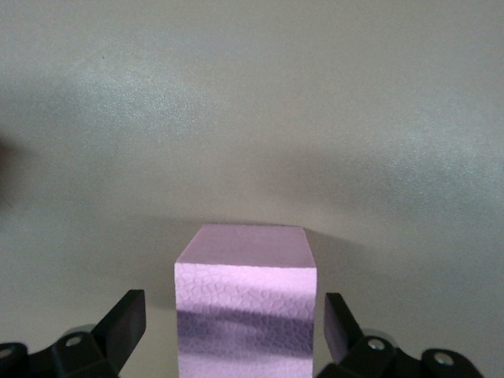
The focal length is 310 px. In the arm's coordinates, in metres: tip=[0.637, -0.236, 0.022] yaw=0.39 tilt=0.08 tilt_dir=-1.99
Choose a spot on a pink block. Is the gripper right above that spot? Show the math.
Pink block: pixel (244, 303)
Where the gripper would land: (235, 307)
Offset right in the image ≈ 0.008 m
Offset up in the image ≈ 0.022 m
Image right, in the arm's axes = (cos(yaw), sin(yaw)) = (cos(0.39), sin(0.39)) = (0.925, 0.380)
Image up, in the arm's axes = (-sin(yaw), cos(yaw)) = (-0.380, 0.925)
Move = offset right * image right + offset up * image up = 0.008 * (0.925, 0.380) + 0.022 * (-0.380, 0.925) = (-0.001, 0.023) m
Goal = tip + move = (0.637, -0.236) + (-0.001, 0.023) = (0.636, -0.213) m
Distance to move = sqrt((-0.001)^2 + 0.023^2) = 0.023 m
Lined up (within 0.02 m)? 0.023 >= 0.02, so no
